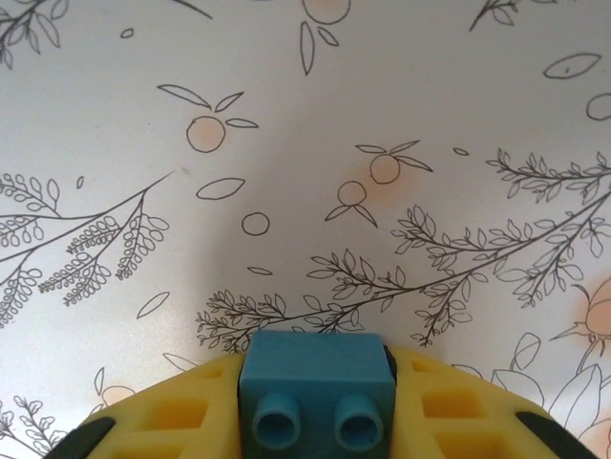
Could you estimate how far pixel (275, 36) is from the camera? 77 mm
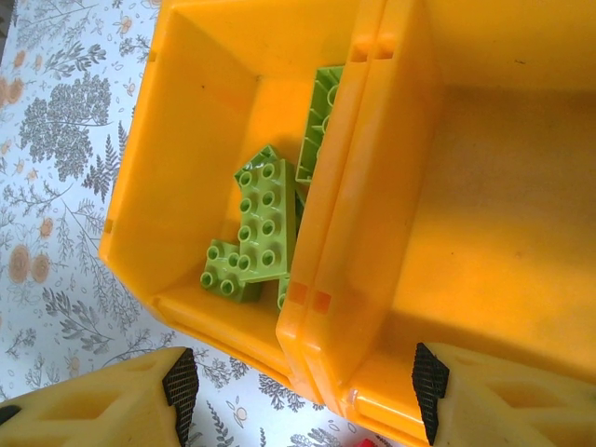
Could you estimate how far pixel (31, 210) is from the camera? 368 mm
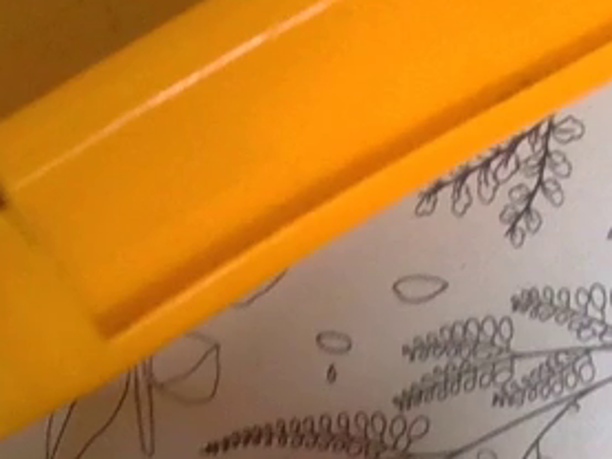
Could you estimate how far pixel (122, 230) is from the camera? 66 mm
